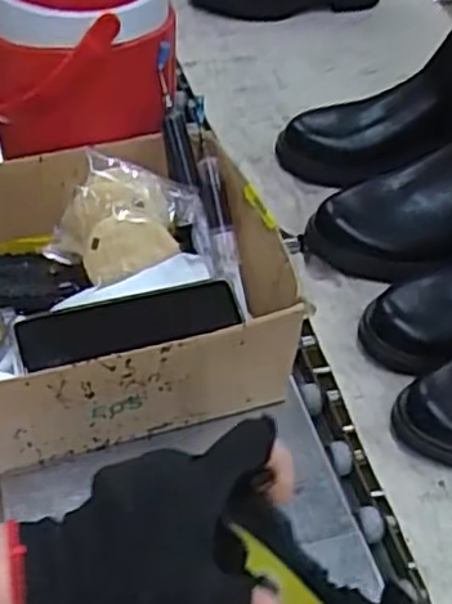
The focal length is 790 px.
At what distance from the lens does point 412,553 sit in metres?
0.55

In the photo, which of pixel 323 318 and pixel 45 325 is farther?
pixel 323 318

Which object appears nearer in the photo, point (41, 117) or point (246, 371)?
point (246, 371)

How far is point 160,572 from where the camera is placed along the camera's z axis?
0.33 metres

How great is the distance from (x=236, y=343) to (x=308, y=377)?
0.16 metres

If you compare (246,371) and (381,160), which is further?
(381,160)

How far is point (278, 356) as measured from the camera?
0.54m

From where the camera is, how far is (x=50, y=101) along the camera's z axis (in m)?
0.58

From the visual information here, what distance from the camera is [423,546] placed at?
0.55 m

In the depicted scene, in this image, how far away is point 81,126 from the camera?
60.3cm

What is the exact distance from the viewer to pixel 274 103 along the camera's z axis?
864 mm

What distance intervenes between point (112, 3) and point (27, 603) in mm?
392

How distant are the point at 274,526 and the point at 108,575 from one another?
8.1 cm

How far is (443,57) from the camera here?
0.77m

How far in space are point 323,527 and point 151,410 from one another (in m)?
0.14

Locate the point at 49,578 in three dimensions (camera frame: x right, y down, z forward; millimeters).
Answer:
(-79, 124, 340)

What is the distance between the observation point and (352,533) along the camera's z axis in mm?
523

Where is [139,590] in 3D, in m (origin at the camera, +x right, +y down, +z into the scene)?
(-0.037, 0.124, 0.327)

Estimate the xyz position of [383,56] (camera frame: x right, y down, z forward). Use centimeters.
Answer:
(16.7, -26.1, 92.4)

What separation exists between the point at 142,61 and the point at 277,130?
0.958 feet

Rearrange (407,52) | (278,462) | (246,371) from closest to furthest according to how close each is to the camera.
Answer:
(278,462)
(246,371)
(407,52)

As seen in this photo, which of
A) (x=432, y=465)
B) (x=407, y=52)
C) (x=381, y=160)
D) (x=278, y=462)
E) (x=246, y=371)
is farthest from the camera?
(x=407, y=52)
